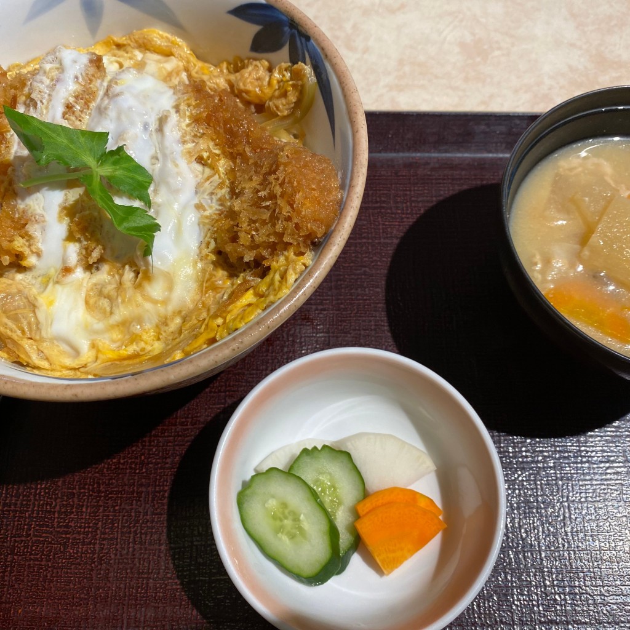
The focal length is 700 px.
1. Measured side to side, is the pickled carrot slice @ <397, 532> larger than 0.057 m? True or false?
false
